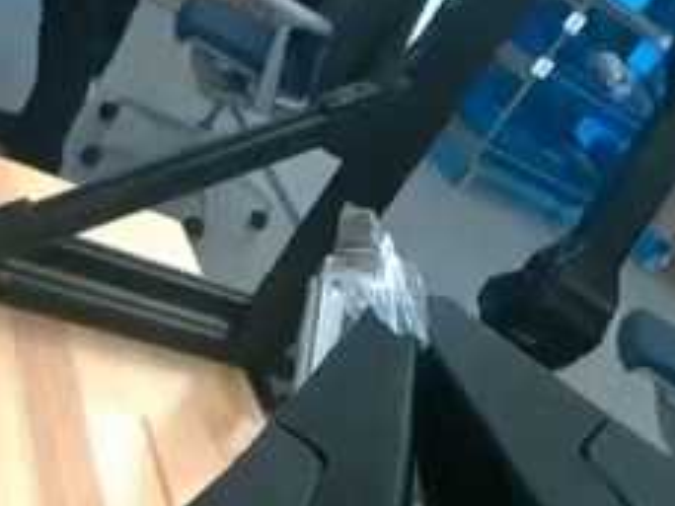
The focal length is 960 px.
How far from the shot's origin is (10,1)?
3.48m

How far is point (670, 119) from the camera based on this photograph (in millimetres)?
761

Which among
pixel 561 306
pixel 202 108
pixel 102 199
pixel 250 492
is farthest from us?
pixel 202 108

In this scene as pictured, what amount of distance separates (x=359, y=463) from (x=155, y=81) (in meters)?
3.59

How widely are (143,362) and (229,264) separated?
87.54 inches

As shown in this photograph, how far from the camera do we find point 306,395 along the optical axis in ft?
0.27

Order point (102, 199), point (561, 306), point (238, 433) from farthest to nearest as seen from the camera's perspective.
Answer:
1. point (561, 306)
2. point (238, 433)
3. point (102, 199)

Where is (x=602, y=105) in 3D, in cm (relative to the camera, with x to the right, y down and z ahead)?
(142.1, -79.8, 510.5)

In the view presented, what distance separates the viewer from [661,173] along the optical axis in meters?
0.77

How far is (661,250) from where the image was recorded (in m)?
4.89

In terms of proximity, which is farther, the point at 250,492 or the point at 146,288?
the point at 146,288

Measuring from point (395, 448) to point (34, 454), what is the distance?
471 mm

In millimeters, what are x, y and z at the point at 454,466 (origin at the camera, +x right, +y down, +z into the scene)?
(10, 18, 86)

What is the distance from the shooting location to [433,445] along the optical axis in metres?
0.09

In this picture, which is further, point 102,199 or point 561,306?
point 561,306

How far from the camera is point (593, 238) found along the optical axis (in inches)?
30.83

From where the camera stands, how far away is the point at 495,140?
5.05 metres

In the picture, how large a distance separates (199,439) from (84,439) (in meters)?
0.09

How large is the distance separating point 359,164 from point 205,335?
16.3cm

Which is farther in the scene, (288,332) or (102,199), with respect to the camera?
(288,332)

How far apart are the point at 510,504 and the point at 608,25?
5192 mm

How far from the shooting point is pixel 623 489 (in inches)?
2.59

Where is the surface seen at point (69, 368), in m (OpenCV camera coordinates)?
(-0.160, 0.068, 0.579)
